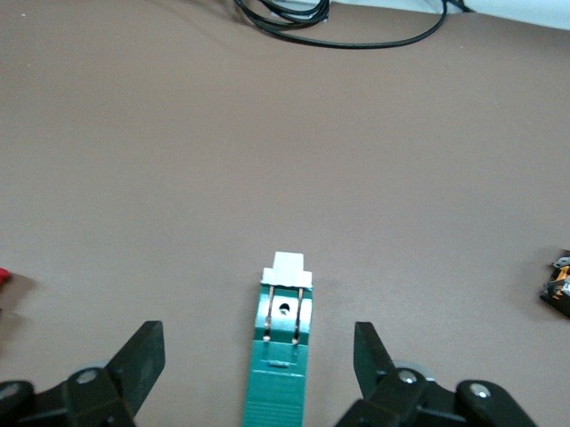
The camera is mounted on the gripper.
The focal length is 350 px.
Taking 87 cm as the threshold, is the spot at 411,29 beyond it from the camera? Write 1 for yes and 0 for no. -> 0
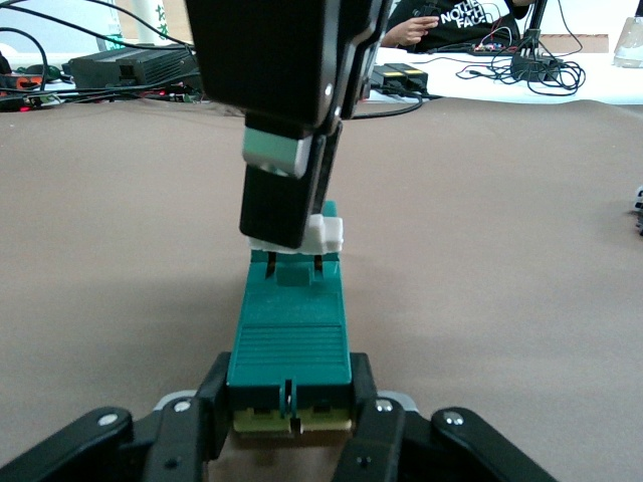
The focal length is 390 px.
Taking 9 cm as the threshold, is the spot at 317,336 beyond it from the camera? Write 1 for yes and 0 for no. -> 1
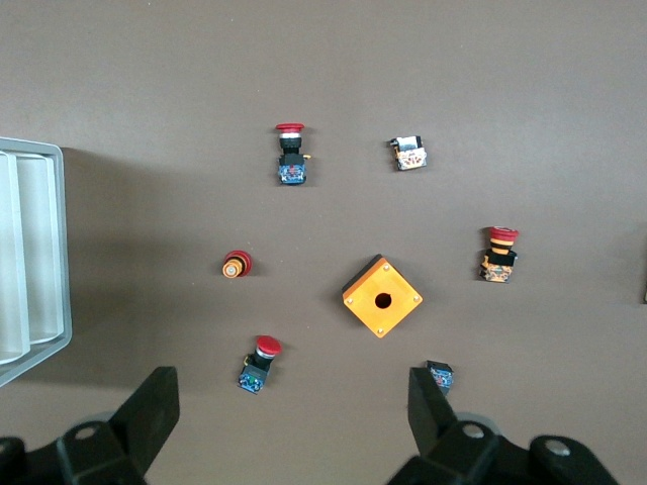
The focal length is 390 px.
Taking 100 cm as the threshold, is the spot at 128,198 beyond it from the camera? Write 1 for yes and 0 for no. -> 0
